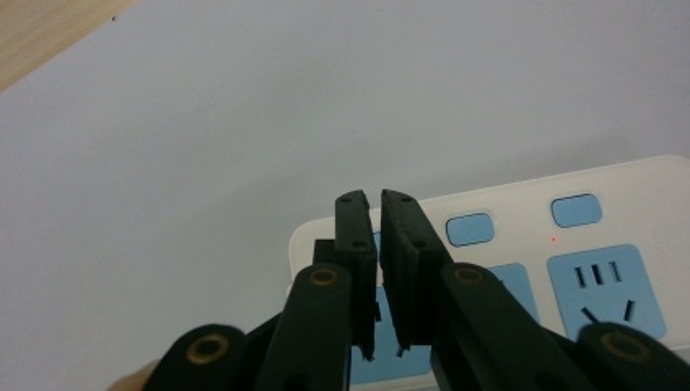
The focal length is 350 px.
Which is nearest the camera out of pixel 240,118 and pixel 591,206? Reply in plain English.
Between pixel 240,118 and pixel 591,206, the lens is nearest to pixel 591,206.
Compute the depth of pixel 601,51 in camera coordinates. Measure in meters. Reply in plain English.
Pixel 601,51 has a depth from the camera of 0.182 m.
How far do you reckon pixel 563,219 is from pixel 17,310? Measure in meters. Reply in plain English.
The segment joining pixel 563,219 and pixel 17,310 has a length of 0.267 m.
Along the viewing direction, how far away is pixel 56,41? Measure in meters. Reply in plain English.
Pixel 56,41 appears at a camera distance of 0.228 m.
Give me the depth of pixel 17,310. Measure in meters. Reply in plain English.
From where the picture was taken, pixel 17,310 is about 0.185 m away.
